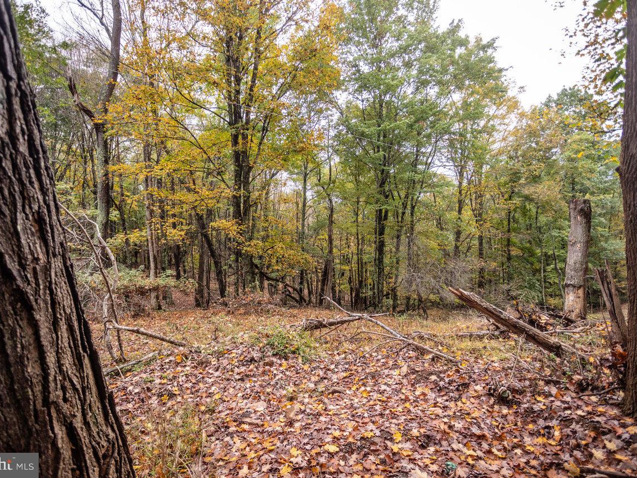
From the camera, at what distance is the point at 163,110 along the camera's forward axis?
1124cm

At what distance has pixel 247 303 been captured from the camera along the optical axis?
11.5 metres

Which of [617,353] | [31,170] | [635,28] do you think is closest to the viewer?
[31,170]

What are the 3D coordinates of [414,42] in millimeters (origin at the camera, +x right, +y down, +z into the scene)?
(4579, -9373, 14237)

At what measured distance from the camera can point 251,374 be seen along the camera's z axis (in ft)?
17.9

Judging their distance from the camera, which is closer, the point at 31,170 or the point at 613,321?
the point at 31,170

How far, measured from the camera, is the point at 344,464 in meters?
3.15

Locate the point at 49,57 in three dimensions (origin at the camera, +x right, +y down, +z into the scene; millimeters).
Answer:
(-9840, -6632, 11023)

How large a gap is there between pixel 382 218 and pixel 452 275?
480 centimetres

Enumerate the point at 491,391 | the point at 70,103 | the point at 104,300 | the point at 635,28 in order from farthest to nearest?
1. the point at 70,103
2. the point at 104,300
3. the point at 491,391
4. the point at 635,28

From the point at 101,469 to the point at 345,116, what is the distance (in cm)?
1627

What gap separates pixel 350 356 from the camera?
251 inches

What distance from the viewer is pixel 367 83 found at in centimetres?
1459

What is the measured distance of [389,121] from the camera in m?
14.8

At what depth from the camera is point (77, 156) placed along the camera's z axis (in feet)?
59.8

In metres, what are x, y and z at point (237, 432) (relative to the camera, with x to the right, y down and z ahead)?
(-1.04, 2.49, 3.86)

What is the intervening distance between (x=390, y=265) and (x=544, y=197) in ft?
31.9

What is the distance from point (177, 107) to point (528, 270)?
2234cm

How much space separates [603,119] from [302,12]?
996 centimetres

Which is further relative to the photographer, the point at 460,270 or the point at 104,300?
the point at 460,270

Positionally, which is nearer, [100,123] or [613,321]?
[613,321]

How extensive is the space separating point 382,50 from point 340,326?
44.8 feet

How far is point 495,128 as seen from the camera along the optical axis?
1890 cm
